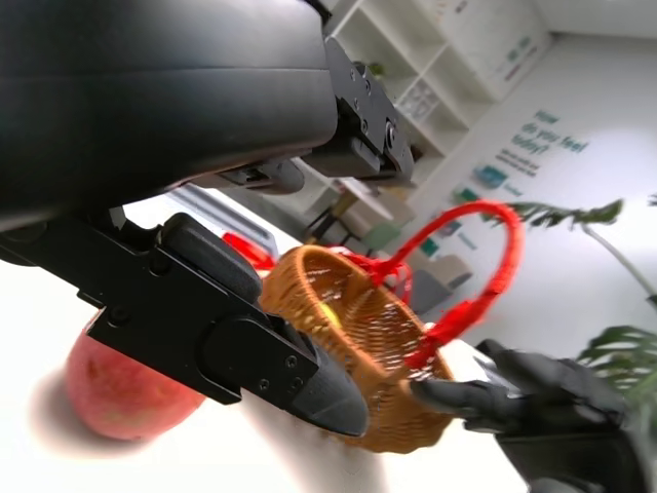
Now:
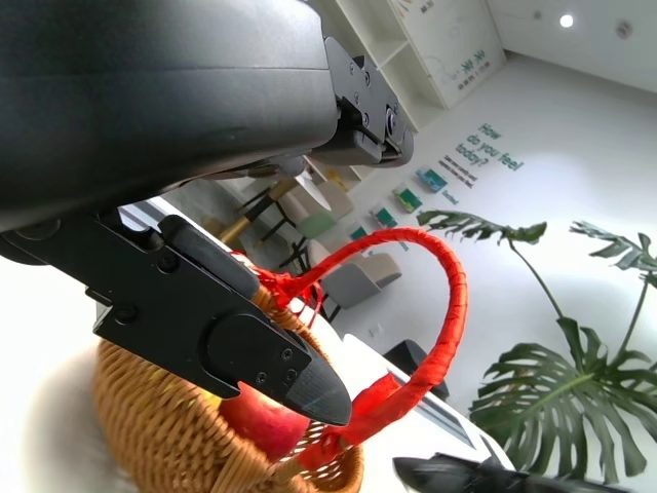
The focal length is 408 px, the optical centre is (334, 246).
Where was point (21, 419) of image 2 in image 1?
hidden
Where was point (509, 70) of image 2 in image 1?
[557, 52]
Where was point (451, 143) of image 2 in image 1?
[505, 135]
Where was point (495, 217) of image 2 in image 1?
[563, 202]
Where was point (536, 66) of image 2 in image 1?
[587, 41]
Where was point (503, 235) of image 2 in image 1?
[575, 219]
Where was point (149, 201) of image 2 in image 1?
[250, 219]
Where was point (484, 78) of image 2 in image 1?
[531, 65]
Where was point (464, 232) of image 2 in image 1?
[531, 222]
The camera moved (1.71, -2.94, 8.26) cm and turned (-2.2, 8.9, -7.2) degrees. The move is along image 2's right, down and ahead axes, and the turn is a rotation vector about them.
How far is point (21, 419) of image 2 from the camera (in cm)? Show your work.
Same point in image 1: hidden, so can't triangulate
Depth by eye ≈ 21.1 cm
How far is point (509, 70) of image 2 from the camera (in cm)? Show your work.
Same point in image 1: (557, 52)
Lens distortion: small
Without the rotation = (557, 52) rotated by (2.2, -8.9, 7.2) degrees = (505, 72)
Parallax in x = 505 − 509 = -4 px, too small to triangulate
Depth by eye ≈ 371.7 cm
